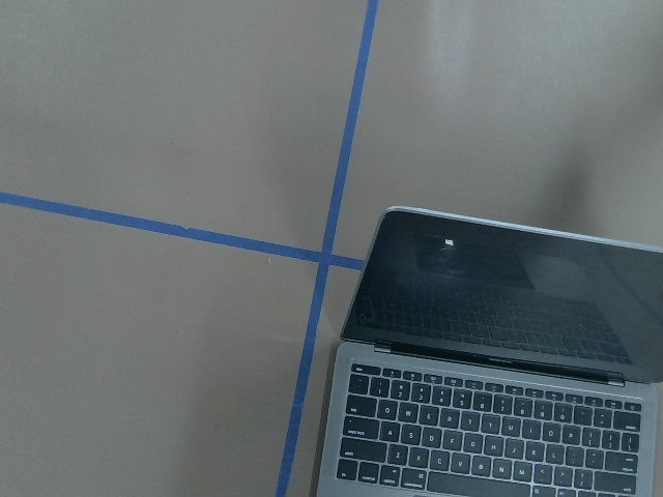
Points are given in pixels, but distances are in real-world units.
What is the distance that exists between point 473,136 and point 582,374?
0.25 metres

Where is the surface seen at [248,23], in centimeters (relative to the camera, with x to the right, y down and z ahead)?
(-8.3, -22.6, 47.7)

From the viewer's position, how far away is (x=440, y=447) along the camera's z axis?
1.423ft

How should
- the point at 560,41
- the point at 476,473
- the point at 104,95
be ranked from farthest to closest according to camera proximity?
the point at 560,41
the point at 104,95
the point at 476,473

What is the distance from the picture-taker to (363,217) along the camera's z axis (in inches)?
18.19

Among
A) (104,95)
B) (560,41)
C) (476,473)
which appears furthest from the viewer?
(560,41)

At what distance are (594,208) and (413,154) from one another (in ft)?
0.61

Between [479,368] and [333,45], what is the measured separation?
0.34m

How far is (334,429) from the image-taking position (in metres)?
0.43

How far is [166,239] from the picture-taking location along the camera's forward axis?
450 millimetres

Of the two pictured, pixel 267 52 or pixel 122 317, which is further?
pixel 267 52

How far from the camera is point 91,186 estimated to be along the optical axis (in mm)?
452

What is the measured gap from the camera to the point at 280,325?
0.45 meters

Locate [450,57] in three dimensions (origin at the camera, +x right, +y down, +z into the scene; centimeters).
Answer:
(11.9, -19.4, 48.4)

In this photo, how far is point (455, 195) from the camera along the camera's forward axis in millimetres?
469

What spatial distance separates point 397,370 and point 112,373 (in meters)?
0.26

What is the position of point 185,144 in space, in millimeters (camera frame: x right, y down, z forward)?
(-139, -102, 461)

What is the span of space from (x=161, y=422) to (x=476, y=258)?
0.32 meters

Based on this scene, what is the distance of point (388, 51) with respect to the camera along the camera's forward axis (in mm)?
481

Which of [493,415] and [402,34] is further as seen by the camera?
[402,34]

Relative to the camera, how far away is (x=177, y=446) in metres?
0.43

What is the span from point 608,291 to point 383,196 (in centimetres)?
21.6

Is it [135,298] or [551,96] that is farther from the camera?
[551,96]
